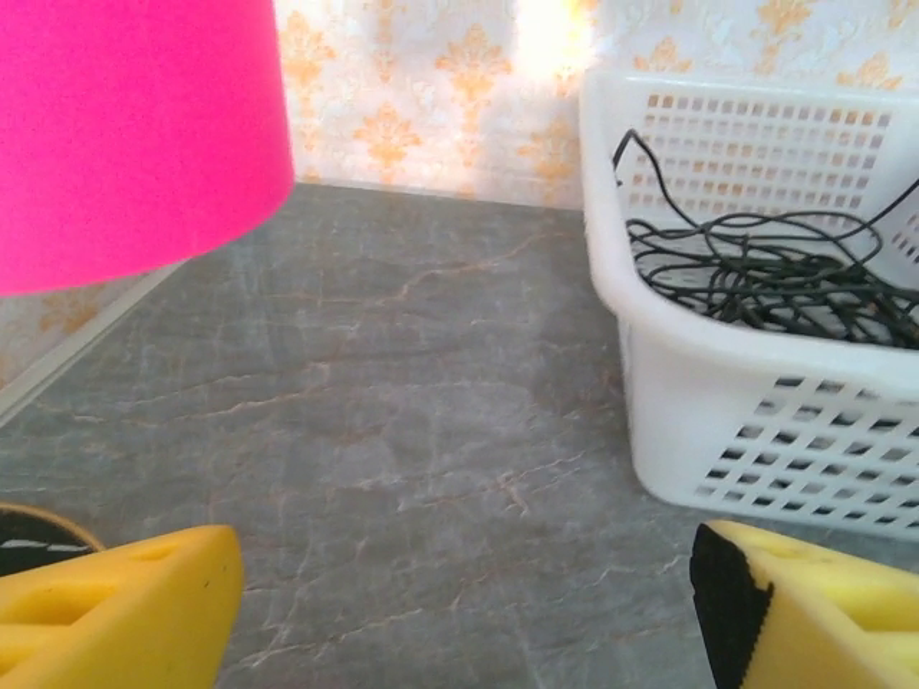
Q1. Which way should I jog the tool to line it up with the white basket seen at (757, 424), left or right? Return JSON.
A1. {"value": "right"}

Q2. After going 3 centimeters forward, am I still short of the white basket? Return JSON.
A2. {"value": true}

